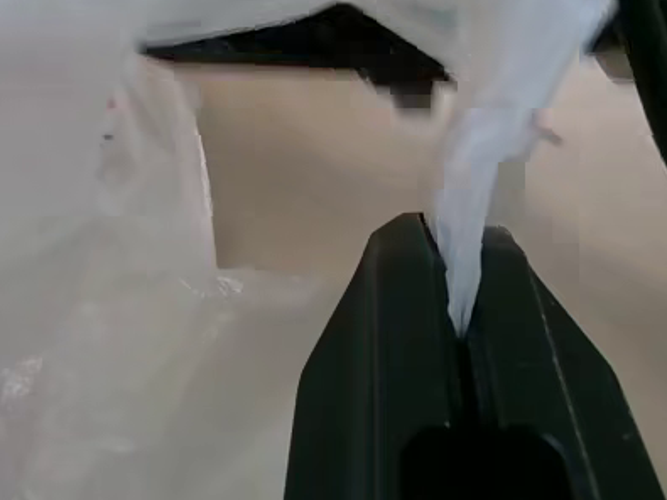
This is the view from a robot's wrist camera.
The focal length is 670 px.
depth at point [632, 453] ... 2.3 inches
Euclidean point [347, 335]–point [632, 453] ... 1.1 inches
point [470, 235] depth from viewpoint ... 2.9 inches
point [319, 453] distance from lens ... 2.3 inches
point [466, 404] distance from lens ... 2.5 inches
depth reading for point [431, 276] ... 2.8 inches
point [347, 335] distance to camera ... 2.7 inches
